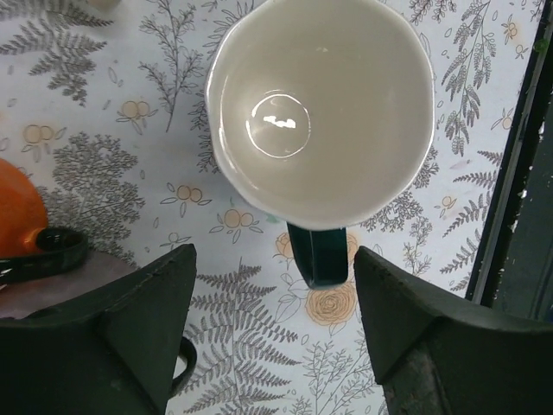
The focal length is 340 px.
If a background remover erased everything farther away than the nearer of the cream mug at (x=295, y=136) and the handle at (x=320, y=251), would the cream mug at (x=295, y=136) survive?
no
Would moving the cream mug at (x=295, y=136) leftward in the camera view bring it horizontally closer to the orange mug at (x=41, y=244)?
yes
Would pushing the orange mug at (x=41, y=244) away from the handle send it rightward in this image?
no
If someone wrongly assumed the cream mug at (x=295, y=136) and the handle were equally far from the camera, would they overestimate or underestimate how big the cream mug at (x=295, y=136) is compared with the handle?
underestimate
